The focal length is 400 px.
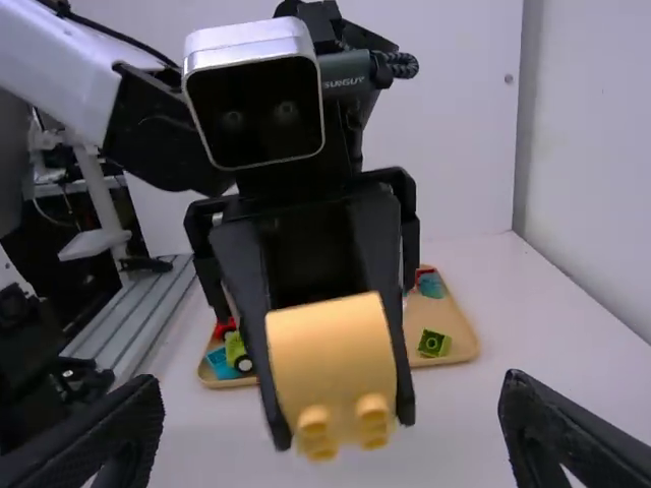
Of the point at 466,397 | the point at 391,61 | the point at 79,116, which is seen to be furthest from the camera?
the point at 466,397

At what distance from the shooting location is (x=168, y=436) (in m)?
0.453

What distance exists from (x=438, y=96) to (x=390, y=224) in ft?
2.240

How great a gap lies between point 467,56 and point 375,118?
7.69 inches

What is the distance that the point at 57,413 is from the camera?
40.8 centimetres

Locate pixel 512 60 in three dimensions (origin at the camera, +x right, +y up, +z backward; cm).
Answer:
(34.0, 34.6, -72.5)

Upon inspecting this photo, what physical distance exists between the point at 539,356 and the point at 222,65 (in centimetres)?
51.8

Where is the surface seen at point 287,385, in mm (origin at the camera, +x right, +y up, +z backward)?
(-10, -36, -104)

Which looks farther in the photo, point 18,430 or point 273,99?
point 18,430

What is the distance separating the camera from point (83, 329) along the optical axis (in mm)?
672

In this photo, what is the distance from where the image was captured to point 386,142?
2.558ft

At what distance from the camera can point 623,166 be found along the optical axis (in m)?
0.534

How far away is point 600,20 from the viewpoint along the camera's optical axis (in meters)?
0.547

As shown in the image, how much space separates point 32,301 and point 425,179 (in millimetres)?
678

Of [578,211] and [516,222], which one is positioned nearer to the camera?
[578,211]

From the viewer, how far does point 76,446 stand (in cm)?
6.5

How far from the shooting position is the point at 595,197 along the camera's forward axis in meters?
0.599

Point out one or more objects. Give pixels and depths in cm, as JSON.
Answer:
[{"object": "block", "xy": [333, 356], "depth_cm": 10.4}]
